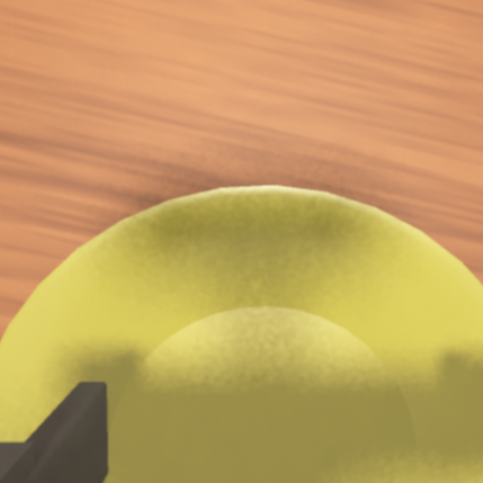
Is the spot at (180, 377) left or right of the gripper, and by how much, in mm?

Measured left/right from the fingertips, the spot at (180, 377) sits 37 mm to the left.

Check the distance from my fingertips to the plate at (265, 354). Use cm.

The gap between the jaw tips and the plate at (265, 354) is about 5 cm.

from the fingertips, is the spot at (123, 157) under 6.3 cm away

nope

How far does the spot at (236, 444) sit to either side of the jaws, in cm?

Laterally, the spot at (236, 444) lies away from the gripper tips by 2 cm to the left.

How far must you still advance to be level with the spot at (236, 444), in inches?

Counting only the direction the gripper points, the spot at (236, 444) is ahead of the jaw tips by 2 in.

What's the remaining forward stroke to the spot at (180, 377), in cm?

Ignoring sideways offset, the spot at (180, 377) is ahead of the fingertips along the gripper's axis by 5 cm.

